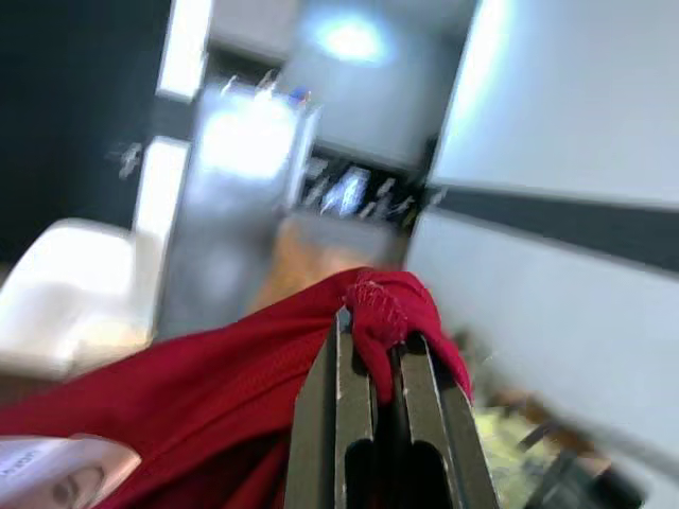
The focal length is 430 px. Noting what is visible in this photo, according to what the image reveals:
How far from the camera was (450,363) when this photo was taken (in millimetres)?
82

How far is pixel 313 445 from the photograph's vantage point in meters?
0.068

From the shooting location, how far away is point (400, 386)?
0.249 feet

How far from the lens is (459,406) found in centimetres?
7.4

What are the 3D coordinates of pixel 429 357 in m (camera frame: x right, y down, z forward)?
(0.016, 0.020, 0.081)

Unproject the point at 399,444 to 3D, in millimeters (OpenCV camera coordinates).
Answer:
(10, 32, 71)

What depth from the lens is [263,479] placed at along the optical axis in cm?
9.2

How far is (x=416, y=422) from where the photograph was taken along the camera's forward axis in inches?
2.73

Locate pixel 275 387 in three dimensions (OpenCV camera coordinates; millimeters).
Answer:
(-17, 36, 114)

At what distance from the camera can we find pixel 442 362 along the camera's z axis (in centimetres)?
8.2

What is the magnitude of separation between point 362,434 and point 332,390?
0.010m

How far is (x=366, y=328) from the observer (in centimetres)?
8.3

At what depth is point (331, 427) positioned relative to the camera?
0.070 m
